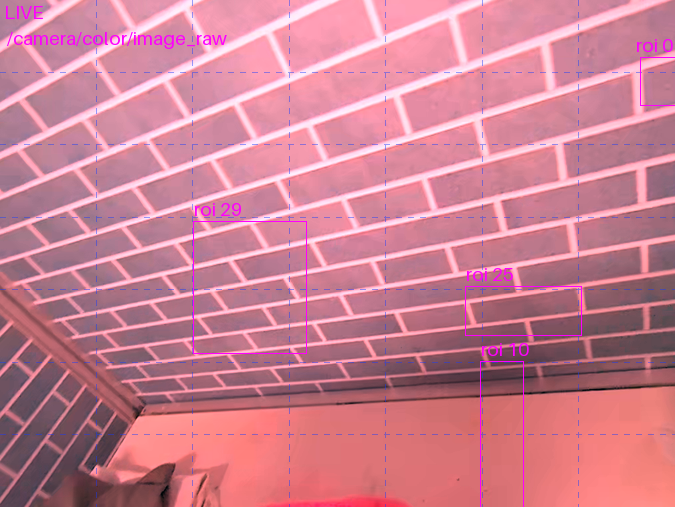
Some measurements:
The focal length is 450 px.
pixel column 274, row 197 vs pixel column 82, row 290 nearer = pixel column 274, row 197
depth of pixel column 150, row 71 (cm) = 47.5
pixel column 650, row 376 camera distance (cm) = 50.5
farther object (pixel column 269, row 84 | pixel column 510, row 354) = pixel column 510, row 354
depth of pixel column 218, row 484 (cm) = 66.1
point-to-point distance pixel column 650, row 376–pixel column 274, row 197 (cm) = 48.9
